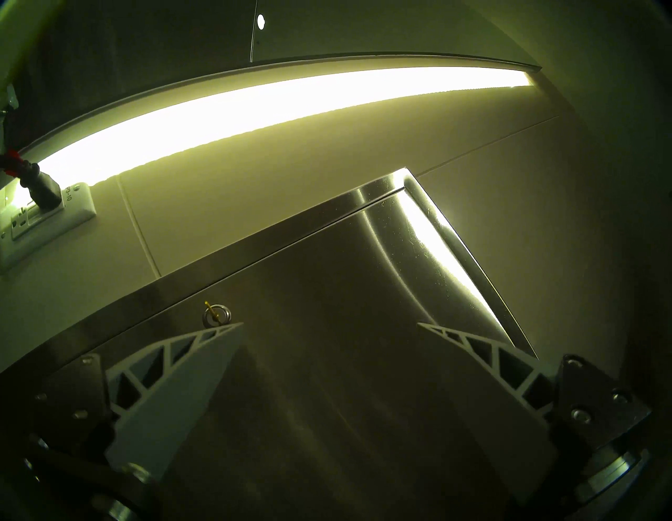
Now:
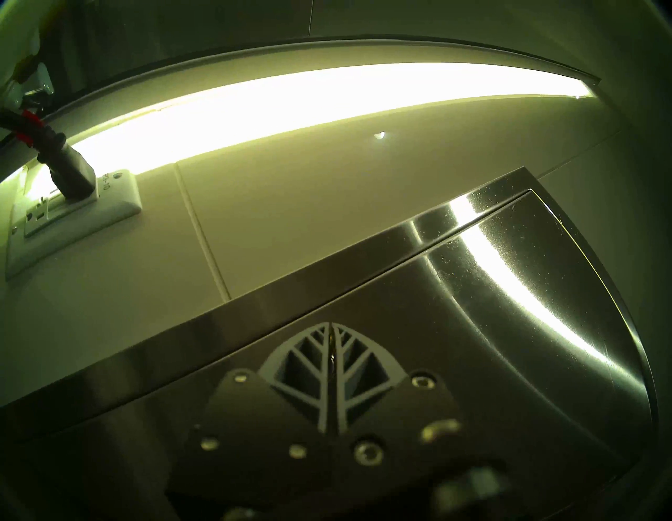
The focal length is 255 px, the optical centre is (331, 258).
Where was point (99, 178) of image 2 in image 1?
[63, 191]
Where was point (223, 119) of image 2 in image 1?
[154, 135]
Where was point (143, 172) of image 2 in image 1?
[95, 183]
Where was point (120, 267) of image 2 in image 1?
[84, 257]
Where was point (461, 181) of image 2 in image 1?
[342, 183]
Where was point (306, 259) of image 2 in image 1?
[212, 246]
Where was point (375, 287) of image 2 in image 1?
[260, 265]
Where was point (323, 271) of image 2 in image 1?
[223, 255]
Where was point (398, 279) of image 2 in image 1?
[277, 259]
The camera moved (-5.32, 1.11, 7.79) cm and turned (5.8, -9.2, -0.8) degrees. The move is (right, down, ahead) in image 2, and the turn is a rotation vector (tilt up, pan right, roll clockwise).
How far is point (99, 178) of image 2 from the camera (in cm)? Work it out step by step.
In image 1: (63, 191)
Lens distortion: too large to triangulate
Depth by eye ≈ 15.6 cm
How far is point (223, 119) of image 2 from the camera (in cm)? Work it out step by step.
In image 1: (154, 135)
Lens distortion: too large to triangulate
Depth by eye ≈ 20.4 cm
